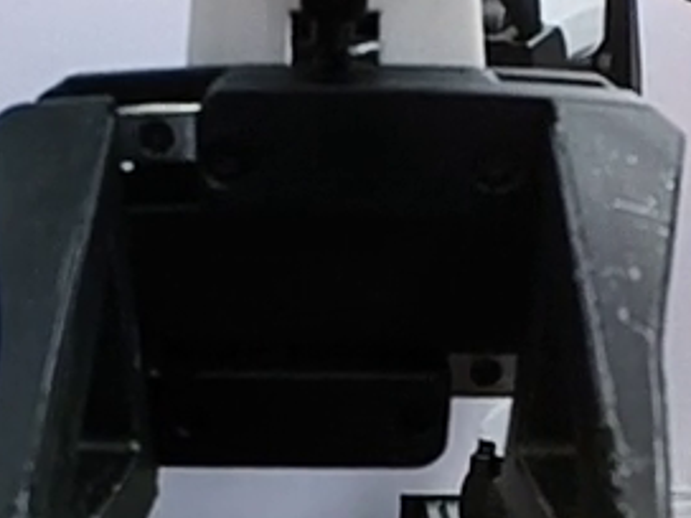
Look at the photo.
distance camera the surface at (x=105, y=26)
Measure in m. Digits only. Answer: 0.685
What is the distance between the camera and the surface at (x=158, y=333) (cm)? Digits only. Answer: 14.1
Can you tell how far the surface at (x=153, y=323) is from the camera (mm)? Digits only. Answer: 140
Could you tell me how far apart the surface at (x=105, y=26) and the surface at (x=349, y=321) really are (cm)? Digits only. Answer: 61.6
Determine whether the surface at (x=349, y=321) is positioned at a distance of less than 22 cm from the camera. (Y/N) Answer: Y.
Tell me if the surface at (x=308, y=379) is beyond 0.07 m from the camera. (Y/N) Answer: Y.
